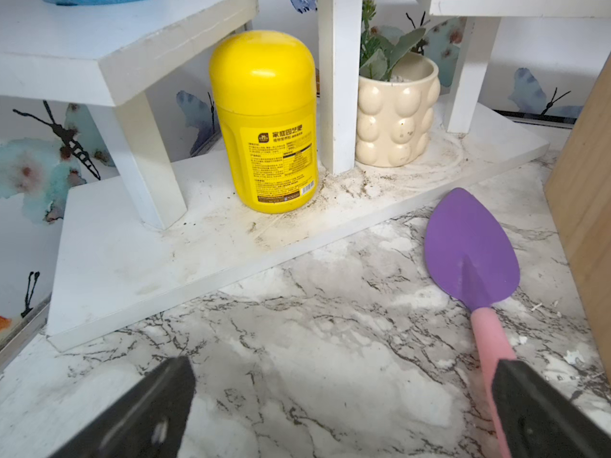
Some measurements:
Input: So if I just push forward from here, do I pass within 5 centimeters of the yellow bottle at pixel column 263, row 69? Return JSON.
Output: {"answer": false}
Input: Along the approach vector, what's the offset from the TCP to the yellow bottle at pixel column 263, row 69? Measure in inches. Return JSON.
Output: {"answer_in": 5.9}
